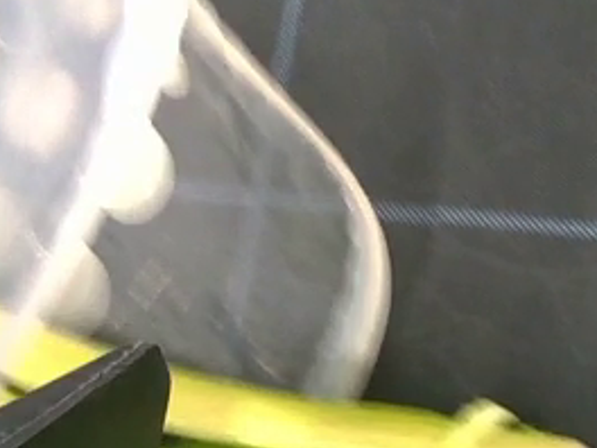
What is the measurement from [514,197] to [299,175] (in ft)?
0.20

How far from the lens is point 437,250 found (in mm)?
225

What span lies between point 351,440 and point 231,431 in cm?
2.9

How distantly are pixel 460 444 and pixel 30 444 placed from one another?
0.371 feet

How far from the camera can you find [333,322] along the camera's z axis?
23.5 centimetres

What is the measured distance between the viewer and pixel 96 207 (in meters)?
0.28

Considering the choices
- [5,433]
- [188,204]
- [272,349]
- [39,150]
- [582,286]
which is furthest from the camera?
[39,150]

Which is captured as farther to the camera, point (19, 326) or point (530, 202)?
point (19, 326)

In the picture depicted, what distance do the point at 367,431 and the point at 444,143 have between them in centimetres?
7.7

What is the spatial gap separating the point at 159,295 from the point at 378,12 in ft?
0.33

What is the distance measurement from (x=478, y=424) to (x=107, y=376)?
0.10 metres

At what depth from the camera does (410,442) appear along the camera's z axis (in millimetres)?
198

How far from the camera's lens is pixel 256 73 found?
261mm

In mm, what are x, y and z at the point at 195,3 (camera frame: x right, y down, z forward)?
(-30, -66, 276)

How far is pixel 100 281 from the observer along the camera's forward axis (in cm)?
27.2

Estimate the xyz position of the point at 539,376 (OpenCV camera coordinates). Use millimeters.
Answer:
(58, 37, 207)

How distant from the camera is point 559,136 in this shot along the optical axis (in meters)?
0.22

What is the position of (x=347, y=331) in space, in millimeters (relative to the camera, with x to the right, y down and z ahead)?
(13, 28, 232)

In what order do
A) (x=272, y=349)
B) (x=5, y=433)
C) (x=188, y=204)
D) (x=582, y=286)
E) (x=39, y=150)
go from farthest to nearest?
1. (x=39, y=150)
2. (x=188, y=204)
3. (x=272, y=349)
4. (x=582, y=286)
5. (x=5, y=433)

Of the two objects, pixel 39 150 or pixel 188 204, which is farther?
pixel 39 150

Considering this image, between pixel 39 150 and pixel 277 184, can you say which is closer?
pixel 277 184

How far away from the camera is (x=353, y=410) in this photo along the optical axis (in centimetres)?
20.7

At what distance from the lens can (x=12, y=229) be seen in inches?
11.26
